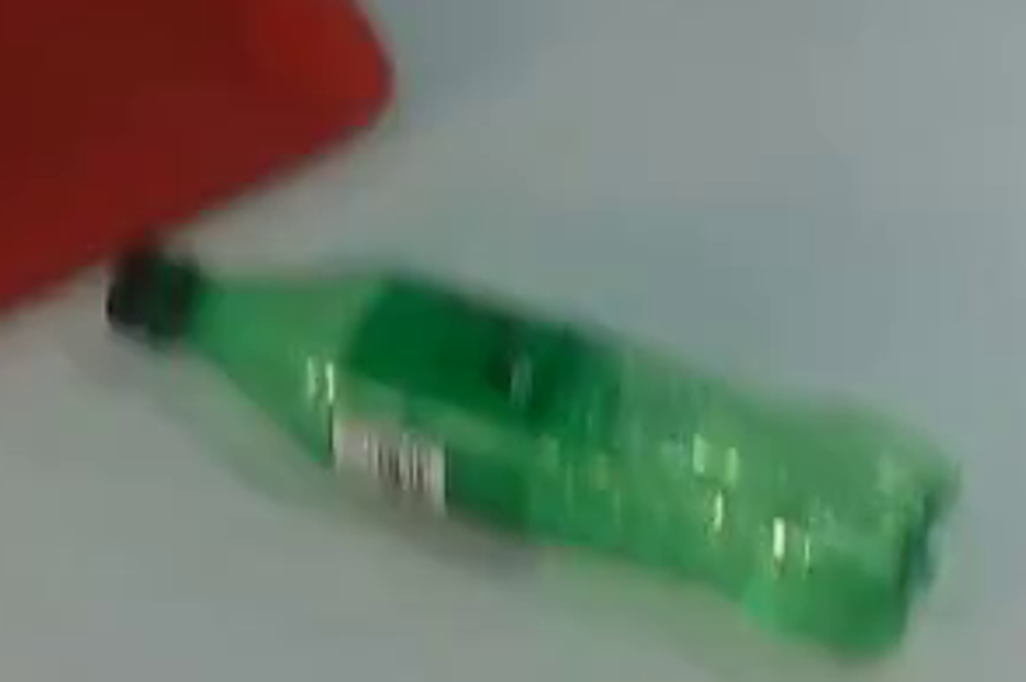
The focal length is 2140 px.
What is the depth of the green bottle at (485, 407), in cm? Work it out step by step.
Physical size ≈ 24.1 cm
Endpoints: (114, 280), (928, 560)
Size in pixels = √((928 − 114)² + (560 − 280)²) = 861 px
Distance = focal length × physical size ÷ size in pixels = 2140 × 24.1 ÷ 861 = 59.9 cm
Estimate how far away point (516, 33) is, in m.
0.774
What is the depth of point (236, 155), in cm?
71.5
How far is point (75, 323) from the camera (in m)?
0.664
